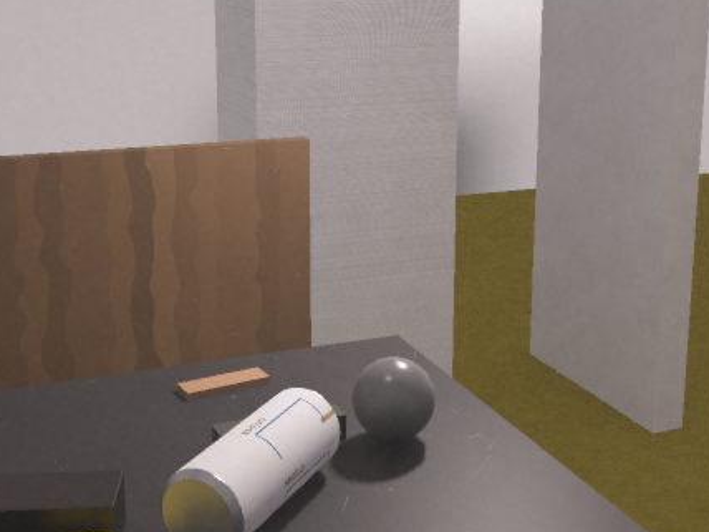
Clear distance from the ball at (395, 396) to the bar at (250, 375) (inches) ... 4.3 inches
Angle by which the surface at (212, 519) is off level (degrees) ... 90°
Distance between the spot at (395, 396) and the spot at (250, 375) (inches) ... 6.7 inches
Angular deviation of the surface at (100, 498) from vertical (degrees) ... 89°
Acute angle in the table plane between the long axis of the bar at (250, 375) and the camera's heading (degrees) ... 60°
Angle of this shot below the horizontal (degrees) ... 16°
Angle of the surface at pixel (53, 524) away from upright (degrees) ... 0°
